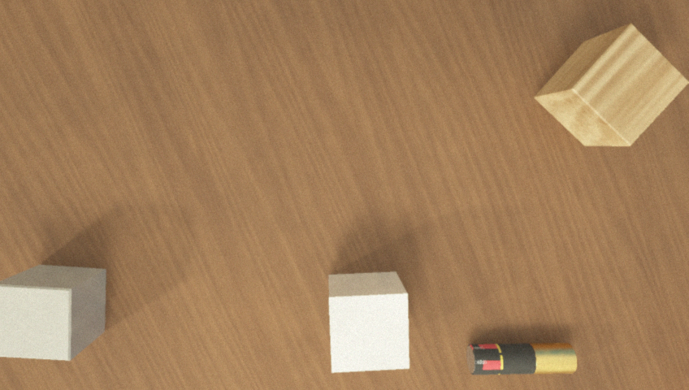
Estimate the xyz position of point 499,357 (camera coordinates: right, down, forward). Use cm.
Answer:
(7.4, 7.8, 21.9)

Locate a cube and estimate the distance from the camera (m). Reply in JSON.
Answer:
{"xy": [51, 311], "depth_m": 0.190}

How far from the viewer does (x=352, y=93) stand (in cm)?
21.6

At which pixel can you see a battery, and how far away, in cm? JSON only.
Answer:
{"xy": [521, 358], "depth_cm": 21.9}

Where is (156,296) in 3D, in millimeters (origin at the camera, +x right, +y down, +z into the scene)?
(-92, 50, 223)

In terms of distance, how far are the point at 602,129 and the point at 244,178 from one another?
160 mm

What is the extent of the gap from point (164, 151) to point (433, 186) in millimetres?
129

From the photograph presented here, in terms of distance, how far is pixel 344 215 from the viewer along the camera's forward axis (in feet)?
0.728

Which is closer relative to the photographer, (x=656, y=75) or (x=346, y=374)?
(x=656, y=75)

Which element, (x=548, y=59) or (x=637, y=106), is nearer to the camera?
(x=637, y=106)

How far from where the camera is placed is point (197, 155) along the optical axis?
0.709ft

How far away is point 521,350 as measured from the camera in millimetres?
221

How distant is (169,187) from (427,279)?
0.133 metres

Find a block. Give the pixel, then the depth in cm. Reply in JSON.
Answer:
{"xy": [368, 322], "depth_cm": 19.4}

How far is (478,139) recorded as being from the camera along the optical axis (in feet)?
0.722

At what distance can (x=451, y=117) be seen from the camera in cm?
21.8

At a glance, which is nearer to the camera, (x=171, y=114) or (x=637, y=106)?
(x=637, y=106)

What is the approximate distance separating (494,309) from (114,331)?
7.43 inches

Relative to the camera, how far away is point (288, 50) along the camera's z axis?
0.212 metres

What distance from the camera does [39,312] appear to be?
0.190 m
